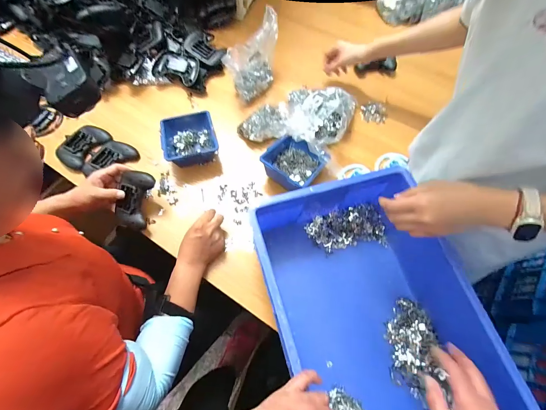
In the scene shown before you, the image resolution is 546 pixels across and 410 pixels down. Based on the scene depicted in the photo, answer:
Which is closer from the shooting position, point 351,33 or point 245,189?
point 245,189

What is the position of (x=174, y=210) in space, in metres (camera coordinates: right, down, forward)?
(-0.228, 0.013, 0.615)

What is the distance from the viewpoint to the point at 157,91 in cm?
76.0

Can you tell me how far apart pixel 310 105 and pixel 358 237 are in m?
0.345

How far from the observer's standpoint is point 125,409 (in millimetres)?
356

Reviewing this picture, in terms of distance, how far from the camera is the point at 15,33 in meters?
0.875

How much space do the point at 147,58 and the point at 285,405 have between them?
0.875 m

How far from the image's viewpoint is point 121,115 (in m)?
0.715

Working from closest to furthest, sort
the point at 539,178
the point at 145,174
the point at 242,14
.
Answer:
the point at 539,178 < the point at 145,174 < the point at 242,14

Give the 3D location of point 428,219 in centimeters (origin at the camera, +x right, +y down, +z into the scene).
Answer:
(21.4, 2.0, 37.5)

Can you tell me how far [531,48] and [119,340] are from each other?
593 mm

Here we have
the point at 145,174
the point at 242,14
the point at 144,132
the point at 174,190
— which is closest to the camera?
the point at 145,174

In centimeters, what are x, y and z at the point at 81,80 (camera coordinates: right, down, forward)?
(-19.5, -12.7, 26.7)

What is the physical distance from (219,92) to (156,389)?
0.693m

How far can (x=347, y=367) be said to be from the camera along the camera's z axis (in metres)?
0.518

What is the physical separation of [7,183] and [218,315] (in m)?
0.564

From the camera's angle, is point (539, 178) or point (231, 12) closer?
point (539, 178)

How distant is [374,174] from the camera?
49.8 centimetres

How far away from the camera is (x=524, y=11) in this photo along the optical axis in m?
0.294

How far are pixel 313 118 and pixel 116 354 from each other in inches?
23.85

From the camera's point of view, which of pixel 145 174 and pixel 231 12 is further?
pixel 231 12

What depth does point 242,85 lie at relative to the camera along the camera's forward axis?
0.724m

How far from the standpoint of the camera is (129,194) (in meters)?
0.570
